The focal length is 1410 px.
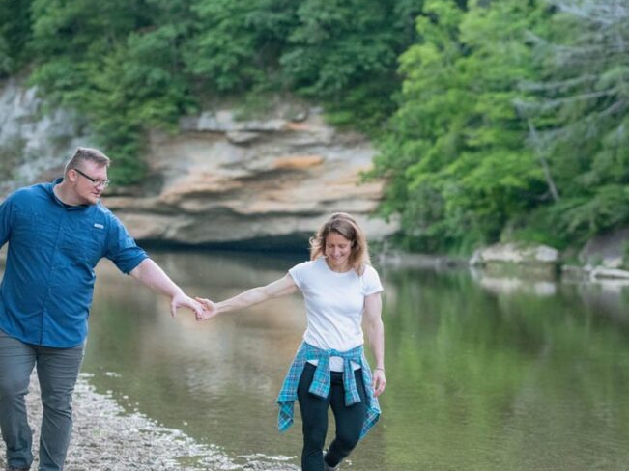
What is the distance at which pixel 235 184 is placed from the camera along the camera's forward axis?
5458 centimetres

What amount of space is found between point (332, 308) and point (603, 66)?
3560cm

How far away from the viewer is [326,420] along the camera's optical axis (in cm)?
819

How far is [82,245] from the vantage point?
8140mm

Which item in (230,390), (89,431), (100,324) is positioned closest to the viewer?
(89,431)

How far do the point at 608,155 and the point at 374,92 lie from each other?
1509 centimetres

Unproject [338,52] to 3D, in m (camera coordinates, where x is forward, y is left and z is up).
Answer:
(53.10, -0.91, 6.87)

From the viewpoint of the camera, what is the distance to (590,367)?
17.0 m

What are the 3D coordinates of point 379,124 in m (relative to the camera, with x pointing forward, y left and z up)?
(53.51, -2.45, 4.19)

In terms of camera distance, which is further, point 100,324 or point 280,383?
point 100,324

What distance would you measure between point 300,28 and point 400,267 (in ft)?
38.2

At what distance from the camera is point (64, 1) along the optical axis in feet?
197

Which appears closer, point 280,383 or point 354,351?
point 354,351

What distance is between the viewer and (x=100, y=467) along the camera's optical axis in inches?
377

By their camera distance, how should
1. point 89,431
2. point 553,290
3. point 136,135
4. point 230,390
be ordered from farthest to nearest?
point 136,135, point 553,290, point 230,390, point 89,431

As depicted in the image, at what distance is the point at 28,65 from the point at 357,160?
1717cm

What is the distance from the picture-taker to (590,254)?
139 ft

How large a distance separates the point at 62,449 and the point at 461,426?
4.97m

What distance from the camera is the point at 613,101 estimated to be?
143 ft

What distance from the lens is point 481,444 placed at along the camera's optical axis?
449 inches

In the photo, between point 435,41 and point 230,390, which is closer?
point 230,390

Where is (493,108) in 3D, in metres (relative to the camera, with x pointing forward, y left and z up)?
(44.15, -5.61, 3.99)

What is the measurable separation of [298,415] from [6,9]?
53.0 metres
